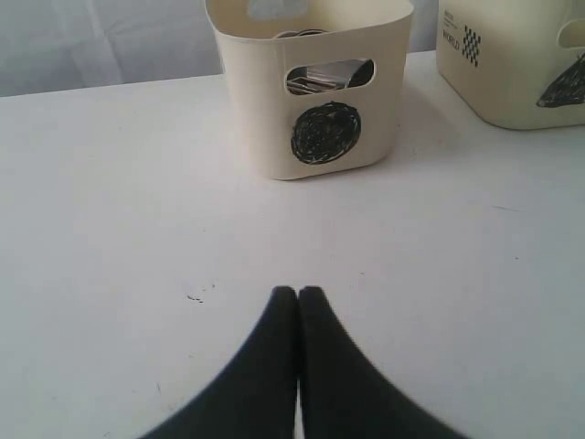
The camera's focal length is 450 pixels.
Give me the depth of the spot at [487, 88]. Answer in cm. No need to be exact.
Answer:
About 49 centimetres from the camera.
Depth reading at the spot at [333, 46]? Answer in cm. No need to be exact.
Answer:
It's 36 centimetres away.
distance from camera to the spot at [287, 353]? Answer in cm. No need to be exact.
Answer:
Around 8 centimetres.
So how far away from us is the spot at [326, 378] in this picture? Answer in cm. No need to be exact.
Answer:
Somewhere near 8 centimetres.
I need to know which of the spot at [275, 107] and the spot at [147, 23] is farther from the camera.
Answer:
The spot at [147, 23].
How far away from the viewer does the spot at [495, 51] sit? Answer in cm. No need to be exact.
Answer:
Depth: 46 centimetres.
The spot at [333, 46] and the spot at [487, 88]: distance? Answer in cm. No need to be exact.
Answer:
Just about 22 centimetres.
